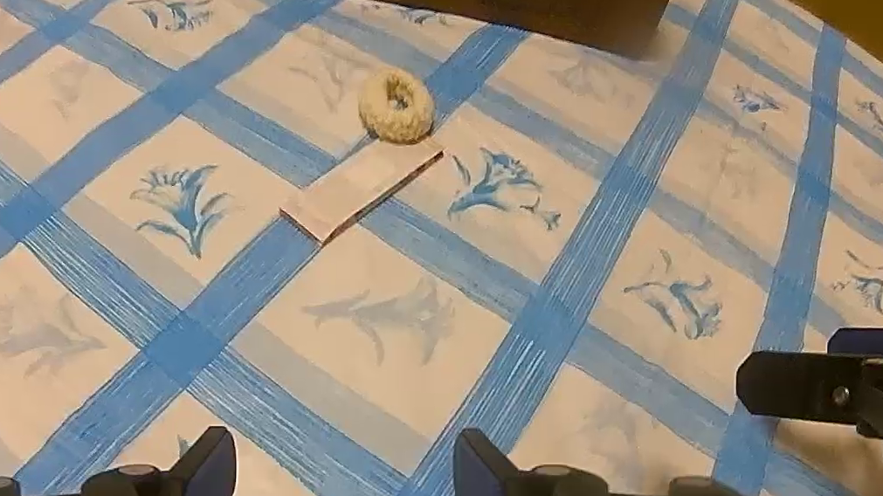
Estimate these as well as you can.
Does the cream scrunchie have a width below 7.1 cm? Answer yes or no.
yes
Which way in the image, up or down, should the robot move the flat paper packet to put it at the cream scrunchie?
up
